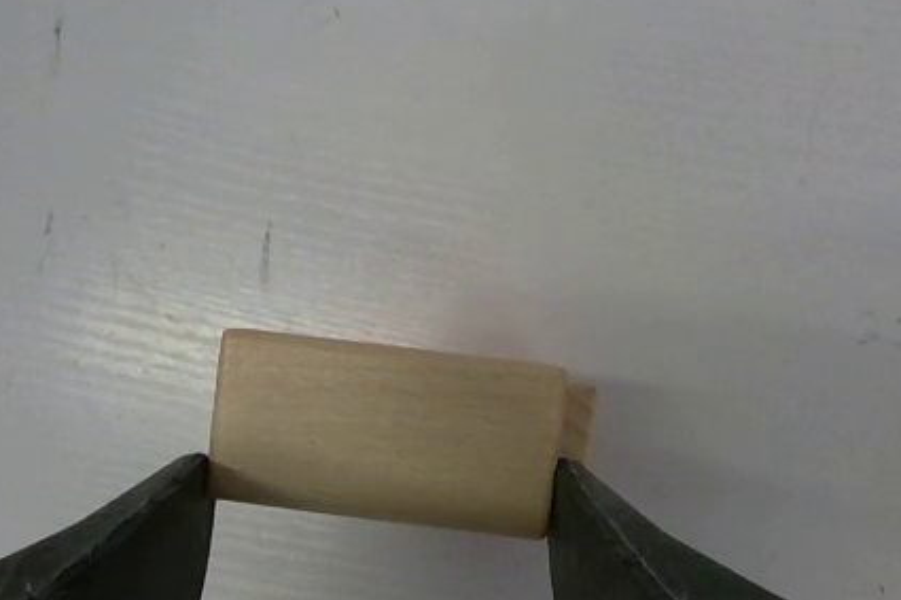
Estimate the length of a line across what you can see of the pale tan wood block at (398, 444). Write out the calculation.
Actual size ≈ 2.9 cm
Endpoints: (389, 519), (410, 349)
Size in pixels = √((410 - 389)² + (519 - 349)²) = 171 px
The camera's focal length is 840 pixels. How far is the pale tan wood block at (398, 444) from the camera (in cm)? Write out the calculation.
Depth = focal length × actual size / size in pixels = 840 × 2.9 / 171 = 14.2 cm
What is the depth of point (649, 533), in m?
0.11
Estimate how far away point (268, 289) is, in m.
0.23
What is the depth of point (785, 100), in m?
0.22
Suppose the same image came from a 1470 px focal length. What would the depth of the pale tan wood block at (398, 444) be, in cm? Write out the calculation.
Depth = focal length × actual size / size in pixels = 1470 × 2.9 / 171 = 24.9 cm
